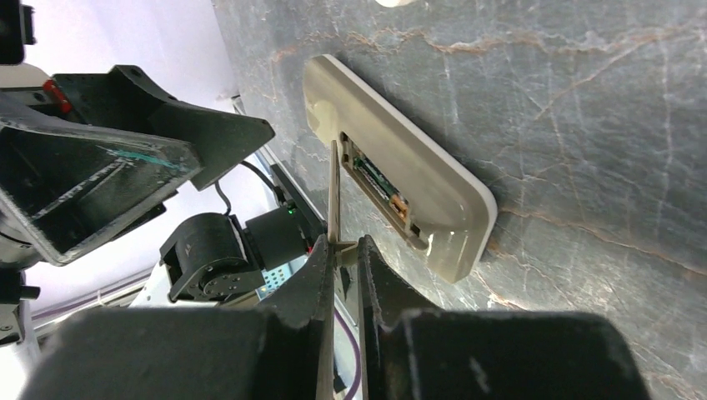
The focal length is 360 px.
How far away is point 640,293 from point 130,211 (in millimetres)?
192

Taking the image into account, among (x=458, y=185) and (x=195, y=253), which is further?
(x=195, y=253)

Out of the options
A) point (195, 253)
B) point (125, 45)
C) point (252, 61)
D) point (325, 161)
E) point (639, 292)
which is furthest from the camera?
point (125, 45)

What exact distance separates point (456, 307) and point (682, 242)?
0.380ft

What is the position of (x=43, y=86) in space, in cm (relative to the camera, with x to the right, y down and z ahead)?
(-18.2, -6.8, 21.1)

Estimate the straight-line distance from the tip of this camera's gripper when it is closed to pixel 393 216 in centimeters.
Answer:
2.4

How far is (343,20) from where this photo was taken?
0.171 m

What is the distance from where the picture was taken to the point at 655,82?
7.1 cm

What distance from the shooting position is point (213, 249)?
34.8cm

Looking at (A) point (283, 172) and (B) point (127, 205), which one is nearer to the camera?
(B) point (127, 205)

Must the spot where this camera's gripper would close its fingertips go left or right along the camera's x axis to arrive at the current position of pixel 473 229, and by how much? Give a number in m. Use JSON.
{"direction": "right", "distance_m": 0.042}

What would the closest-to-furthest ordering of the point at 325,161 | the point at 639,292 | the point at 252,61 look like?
the point at 639,292
the point at 325,161
the point at 252,61

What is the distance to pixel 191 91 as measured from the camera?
0.580 m

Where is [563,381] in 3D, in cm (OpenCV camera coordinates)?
(1.8, 1.5, 3.0)

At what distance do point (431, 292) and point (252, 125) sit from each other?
0.502 ft

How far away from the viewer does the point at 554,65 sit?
8.7cm

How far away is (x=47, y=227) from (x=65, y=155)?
3.4 centimetres

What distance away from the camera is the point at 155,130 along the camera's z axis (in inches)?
9.79

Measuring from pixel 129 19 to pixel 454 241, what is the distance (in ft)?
1.863

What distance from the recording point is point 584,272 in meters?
0.103

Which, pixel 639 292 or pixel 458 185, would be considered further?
pixel 458 185

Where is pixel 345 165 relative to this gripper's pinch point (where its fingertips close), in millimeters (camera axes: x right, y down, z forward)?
(-2, -35, 34)

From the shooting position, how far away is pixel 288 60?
271 millimetres

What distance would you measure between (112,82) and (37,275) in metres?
0.565

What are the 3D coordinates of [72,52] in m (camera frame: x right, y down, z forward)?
(-0.376, -0.201, 0.480)

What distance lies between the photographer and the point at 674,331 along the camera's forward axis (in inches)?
3.41

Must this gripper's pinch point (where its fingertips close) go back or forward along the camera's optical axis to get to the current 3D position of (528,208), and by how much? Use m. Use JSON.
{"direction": "back", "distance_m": 0.036}
